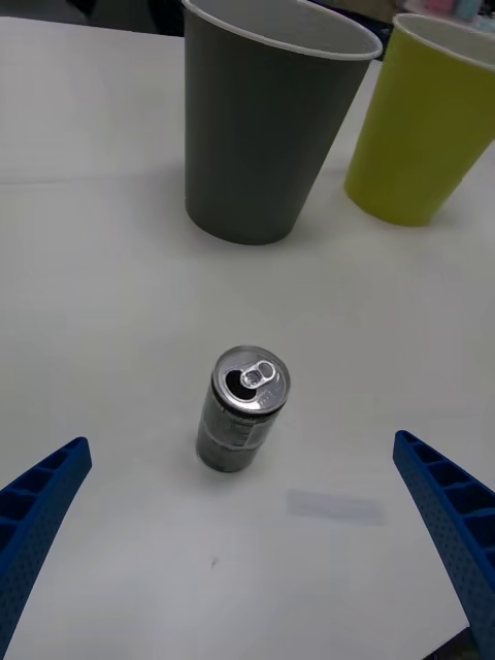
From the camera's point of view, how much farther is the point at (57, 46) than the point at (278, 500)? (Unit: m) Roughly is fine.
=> about 0.48 m
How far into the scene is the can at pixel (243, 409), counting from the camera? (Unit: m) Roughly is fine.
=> about 0.26 m
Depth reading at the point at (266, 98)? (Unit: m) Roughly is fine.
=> about 0.38 m
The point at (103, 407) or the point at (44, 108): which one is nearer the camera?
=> the point at (103, 407)
